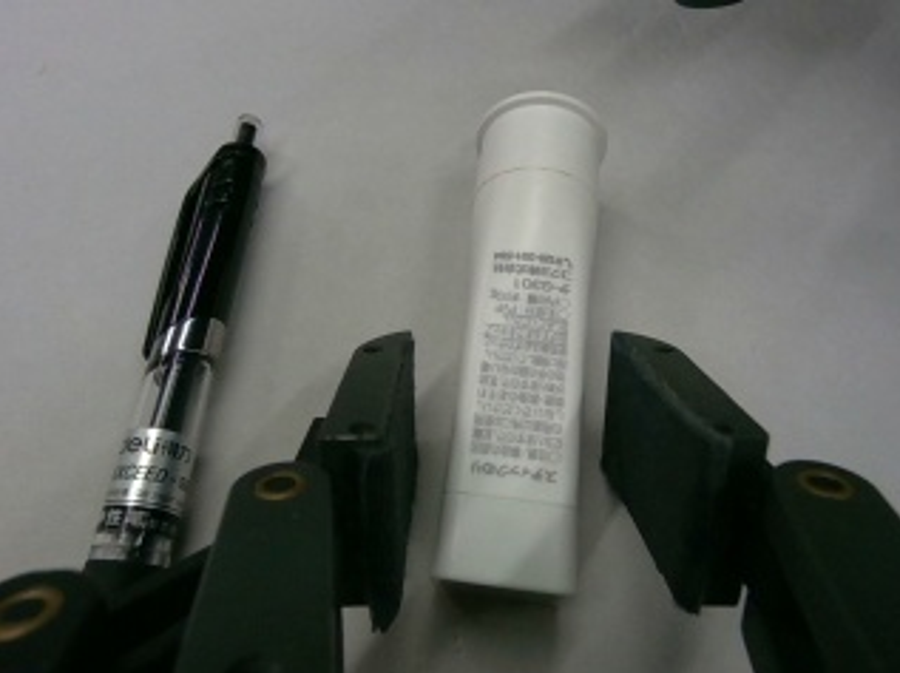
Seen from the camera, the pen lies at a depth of 4.4 inches.
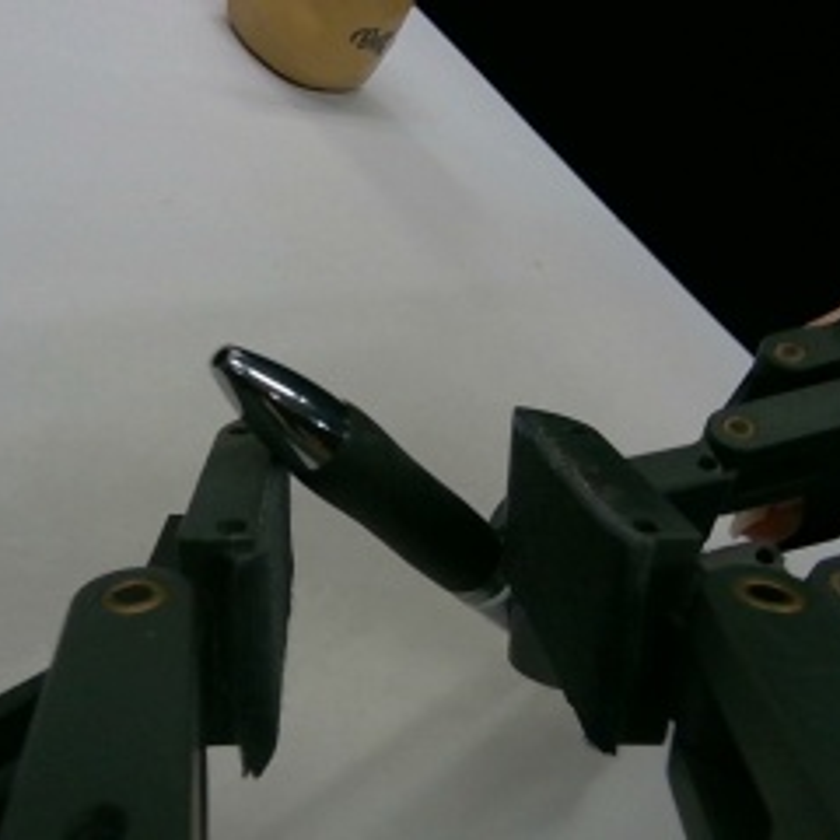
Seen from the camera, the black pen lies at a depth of 3.5 inches.
